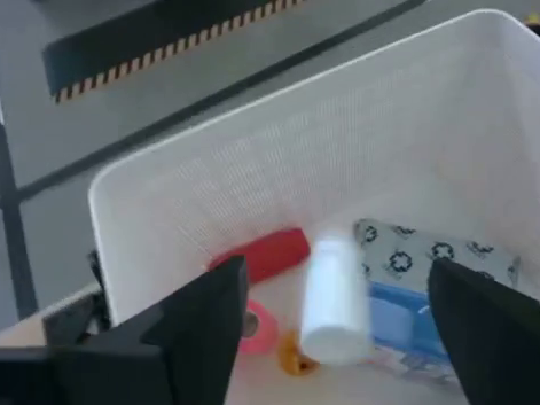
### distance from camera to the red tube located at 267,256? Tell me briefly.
The red tube located at 267,256 lies at roughly 41.7 cm from the camera.

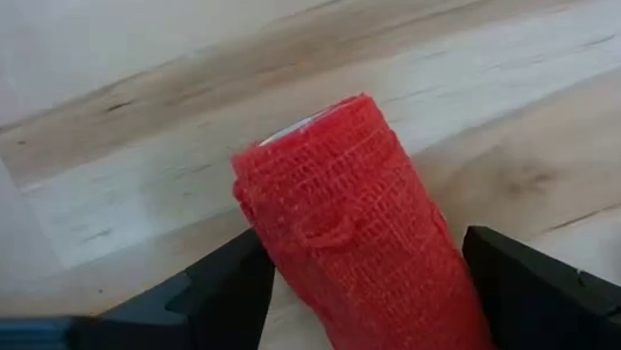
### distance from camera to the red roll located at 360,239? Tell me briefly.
The red roll located at 360,239 lies at roughly 8.0 cm from the camera.

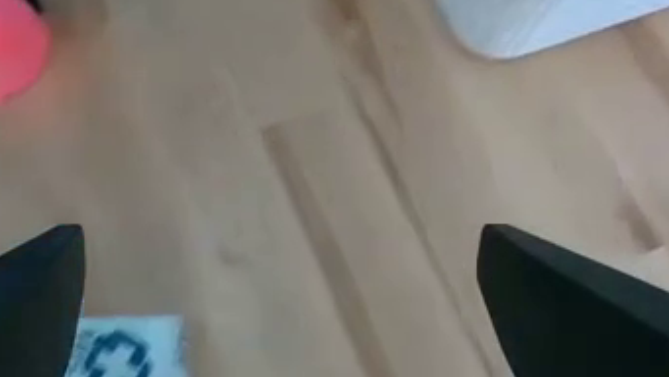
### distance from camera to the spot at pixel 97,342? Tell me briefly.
The spot at pixel 97,342 lies at roughly 21.0 cm from the camera.

